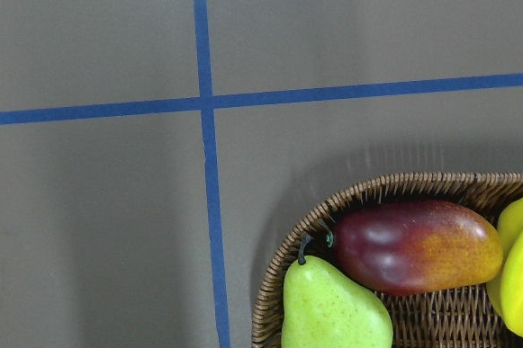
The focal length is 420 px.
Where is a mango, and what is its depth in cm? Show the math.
Pixel: (416, 245)
Endpoints: (336, 257), (498, 235)
Size in the image = sqrt((498 - 336)^2 + (257 - 235)^2) = 163 px
Physical size: about 10.9 cm
Distance from the camera = focal length * physical size / size in the image = 420 * 10.9 / 163 = 28.1 cm
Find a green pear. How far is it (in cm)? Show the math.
Pixel: (331, 316)
Endpoints: (283, 299), (379, 299)
Size in the image = 379 - 283 = 96 px
Physical size: about 6.4 cm
Distance from the camera = focal length * physical size / size in the image = 420 * 6.4 / 96 = 28.0 cm
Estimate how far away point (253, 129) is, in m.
0.329
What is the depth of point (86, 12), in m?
0.326
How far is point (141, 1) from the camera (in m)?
0.326
